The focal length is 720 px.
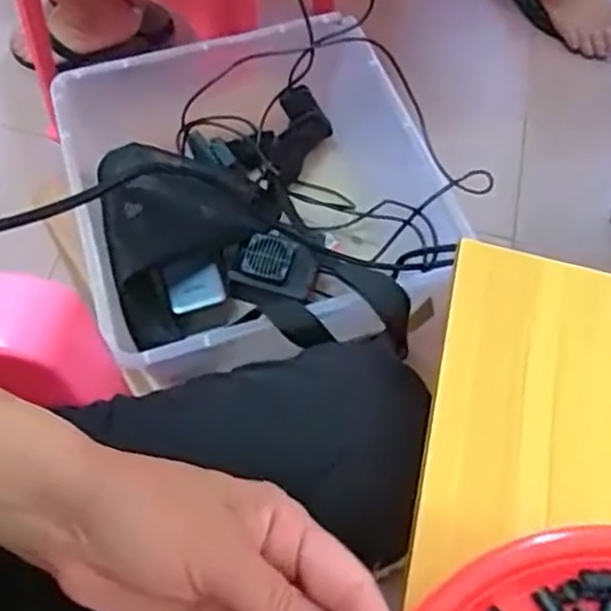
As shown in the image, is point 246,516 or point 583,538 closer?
point 246,516

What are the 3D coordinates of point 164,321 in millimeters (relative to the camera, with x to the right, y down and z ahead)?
(-129, 12, 651)

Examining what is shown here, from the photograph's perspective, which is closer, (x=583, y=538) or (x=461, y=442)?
(x=583, y=538)

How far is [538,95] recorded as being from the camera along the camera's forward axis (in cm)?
126.6

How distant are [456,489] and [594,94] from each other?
1000 mm

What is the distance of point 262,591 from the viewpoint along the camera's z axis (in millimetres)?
280

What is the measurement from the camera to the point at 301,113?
2.394 feet

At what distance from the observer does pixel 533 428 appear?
0.393m

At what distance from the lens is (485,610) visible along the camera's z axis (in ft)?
1.123

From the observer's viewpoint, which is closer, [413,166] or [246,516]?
[246,516]

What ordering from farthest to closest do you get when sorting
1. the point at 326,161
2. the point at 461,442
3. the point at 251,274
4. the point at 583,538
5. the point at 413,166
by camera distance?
the point at 413,166 > the point at 326,161 > the point at 251,274 > the point at 461,442 > the point at 583,538

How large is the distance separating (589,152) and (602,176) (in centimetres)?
4.6

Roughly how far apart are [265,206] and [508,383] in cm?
32.0

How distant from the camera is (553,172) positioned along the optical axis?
1319mm

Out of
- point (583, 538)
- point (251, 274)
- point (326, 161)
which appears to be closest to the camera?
point (583, 538)

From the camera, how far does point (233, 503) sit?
0.289 metres

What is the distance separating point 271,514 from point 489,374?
0.167 metres

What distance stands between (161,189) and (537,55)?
84.3cm

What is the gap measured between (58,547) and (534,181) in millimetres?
1239

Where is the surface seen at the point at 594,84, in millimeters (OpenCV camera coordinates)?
(472, -367, 1175)

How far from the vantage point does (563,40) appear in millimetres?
1145

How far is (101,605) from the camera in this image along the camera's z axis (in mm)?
295

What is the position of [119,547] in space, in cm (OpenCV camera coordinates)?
(-6.9, 8.7, 27.6)
